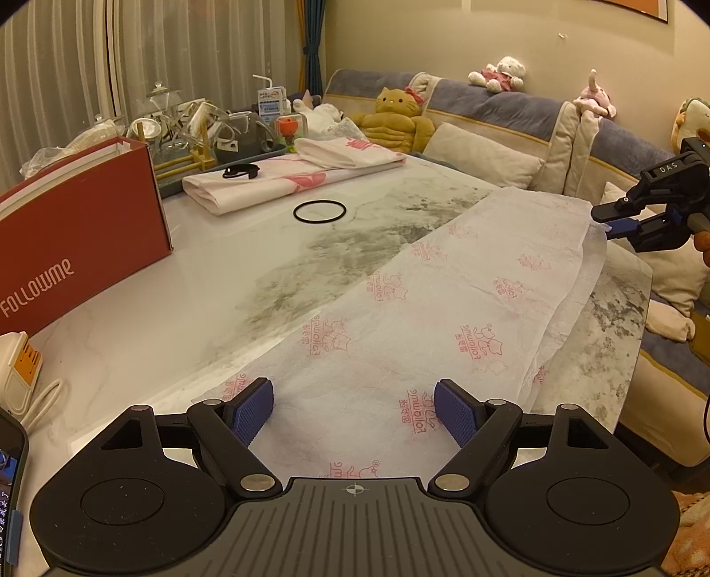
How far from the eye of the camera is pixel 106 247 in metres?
0.217

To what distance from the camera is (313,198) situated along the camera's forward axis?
0.356 metres

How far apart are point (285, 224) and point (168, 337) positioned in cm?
16.1

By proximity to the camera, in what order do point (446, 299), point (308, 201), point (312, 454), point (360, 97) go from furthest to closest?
1. point (360, 97)
2. point (308, 201)
3. point (446, 299)
4. point (312, 454)

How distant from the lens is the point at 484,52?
1.220 metres

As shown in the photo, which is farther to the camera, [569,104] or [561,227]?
[569,104]

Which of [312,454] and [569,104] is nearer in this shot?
[312,454]

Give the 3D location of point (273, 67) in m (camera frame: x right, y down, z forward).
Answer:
(-0.569, -1.680, 1.830)

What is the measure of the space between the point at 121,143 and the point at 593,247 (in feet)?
1.754

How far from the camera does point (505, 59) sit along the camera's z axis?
1156 millimetres

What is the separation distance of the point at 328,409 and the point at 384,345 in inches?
1.97

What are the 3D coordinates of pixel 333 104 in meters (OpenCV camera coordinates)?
(-0.138, -1.309, 1.857)

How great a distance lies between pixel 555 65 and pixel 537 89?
176 millimetres

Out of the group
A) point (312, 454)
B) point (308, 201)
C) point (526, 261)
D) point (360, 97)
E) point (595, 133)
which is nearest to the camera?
point (312, 454)

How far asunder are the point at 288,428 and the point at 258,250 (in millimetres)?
170

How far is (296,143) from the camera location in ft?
1.565

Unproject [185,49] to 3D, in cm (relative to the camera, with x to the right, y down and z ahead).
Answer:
(-105.0, -159.9, 138.5)

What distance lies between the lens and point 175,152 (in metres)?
0.449

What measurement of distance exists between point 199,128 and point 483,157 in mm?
1109

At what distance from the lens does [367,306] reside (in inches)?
8.10

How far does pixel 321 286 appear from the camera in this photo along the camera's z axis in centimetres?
23.4

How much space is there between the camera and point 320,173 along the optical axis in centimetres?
38.4
